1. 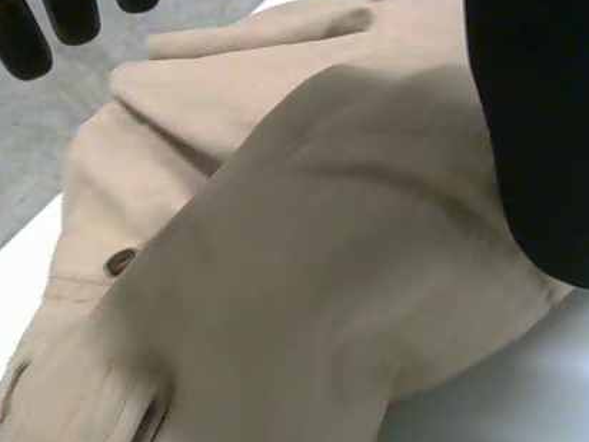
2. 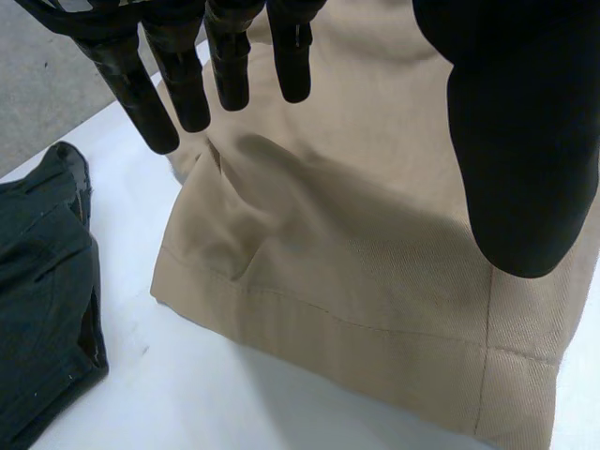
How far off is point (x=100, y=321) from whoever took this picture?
Roughly 9.8 inches.
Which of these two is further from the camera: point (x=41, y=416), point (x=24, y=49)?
Point (x=24, y=49).
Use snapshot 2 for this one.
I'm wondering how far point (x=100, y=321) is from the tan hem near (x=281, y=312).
Roughly 5.4 inches.
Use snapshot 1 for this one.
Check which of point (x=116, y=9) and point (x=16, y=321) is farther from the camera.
Point (x=116, y=9).
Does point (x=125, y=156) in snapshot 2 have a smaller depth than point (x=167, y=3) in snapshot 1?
Yep.
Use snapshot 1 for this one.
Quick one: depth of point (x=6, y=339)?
Roughly 14.3 inches.
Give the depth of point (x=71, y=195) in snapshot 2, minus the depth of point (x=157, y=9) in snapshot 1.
-10.9 inches.
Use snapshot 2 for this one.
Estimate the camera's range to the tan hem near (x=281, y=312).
Roughly 7.7 inches.
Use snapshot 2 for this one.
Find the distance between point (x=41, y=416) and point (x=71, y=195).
Roughly 9.8 inches.
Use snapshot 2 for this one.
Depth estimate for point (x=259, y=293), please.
Roughly 8.1 inches.
